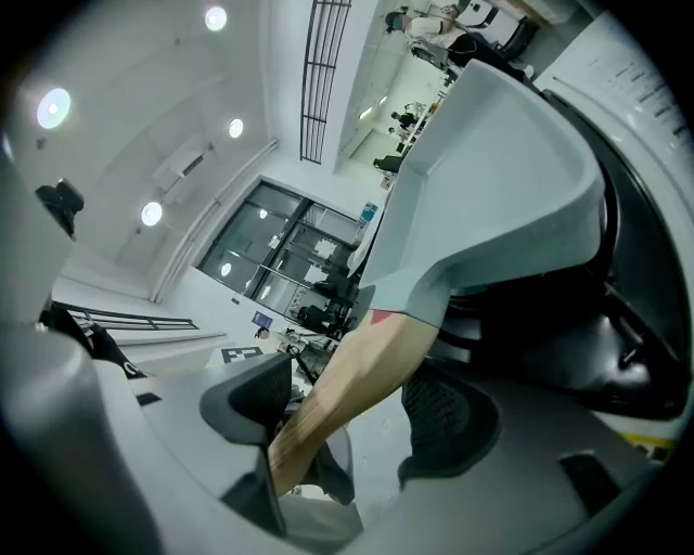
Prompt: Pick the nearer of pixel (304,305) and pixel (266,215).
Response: pixel (304,305)

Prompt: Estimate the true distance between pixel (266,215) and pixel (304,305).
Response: 308 centimeters

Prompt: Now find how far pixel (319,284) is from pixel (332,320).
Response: 111 centimeters

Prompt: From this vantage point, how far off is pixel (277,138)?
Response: 446 centimeters

